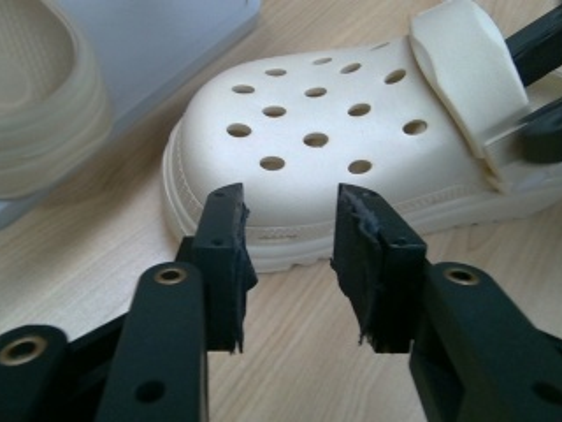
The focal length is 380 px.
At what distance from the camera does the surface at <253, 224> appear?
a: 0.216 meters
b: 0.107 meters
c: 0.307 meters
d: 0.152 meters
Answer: d: 0.152 meters
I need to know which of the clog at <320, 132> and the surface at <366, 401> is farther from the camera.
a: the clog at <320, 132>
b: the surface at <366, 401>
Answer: b: the surface at <366, 401>
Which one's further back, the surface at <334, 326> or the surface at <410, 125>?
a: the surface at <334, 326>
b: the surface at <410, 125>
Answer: a: the surface at <334, 326>
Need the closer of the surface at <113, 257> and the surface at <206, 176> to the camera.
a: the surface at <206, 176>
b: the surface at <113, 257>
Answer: a: the surface at <206, 176>
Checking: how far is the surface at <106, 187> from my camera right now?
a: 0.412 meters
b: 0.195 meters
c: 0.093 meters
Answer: b: 0.195 meters
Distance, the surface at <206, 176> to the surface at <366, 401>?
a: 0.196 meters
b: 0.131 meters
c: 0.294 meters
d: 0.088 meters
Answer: b: 0.131 meters
